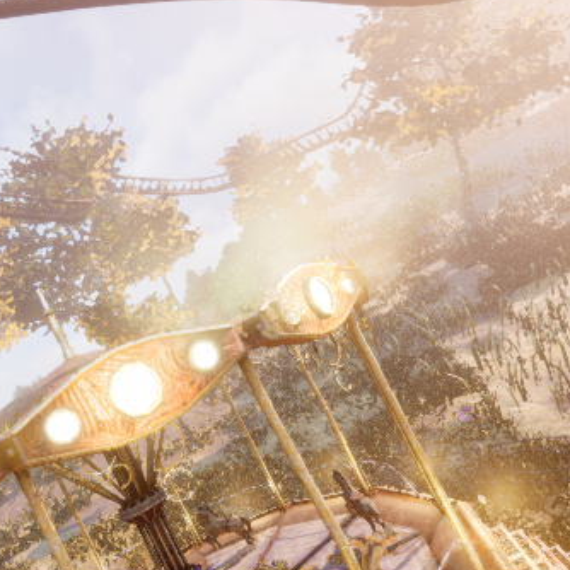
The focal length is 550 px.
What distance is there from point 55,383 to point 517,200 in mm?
33996

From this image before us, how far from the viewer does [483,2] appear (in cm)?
6955

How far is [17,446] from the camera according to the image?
3.35 meters

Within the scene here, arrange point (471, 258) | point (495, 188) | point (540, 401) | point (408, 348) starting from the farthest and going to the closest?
point (495, 188) > point (471, 258) > point (408, 348) > point (540, 401)

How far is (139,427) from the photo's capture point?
145 inches

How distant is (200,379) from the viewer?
396 centimetres

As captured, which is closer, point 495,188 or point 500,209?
point 500,209

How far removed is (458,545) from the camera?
694cm

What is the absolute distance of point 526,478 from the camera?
11364 millimetres

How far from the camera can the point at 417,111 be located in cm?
3263

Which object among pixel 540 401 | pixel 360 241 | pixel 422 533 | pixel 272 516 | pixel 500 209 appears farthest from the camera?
pixel 360 241

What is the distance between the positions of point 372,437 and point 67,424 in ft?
43.1

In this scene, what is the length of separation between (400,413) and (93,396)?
3529 millimetres

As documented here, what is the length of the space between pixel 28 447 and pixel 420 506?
667 centimetres

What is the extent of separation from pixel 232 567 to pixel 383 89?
32134mm

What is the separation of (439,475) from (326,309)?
31.6 feet

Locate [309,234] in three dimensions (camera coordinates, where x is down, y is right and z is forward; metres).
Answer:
(-4.89, 2.08, 57.81)

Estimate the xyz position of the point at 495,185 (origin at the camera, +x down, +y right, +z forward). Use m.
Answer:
(-6.93, 14.71, 43.58)

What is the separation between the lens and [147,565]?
505 inches

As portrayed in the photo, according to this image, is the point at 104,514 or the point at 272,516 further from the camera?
the point at 104,514

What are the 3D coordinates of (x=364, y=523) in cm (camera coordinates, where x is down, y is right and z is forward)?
(386, 123, 882)

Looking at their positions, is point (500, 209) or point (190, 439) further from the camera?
point (500, 209)

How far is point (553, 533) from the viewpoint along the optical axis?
29.7 ft
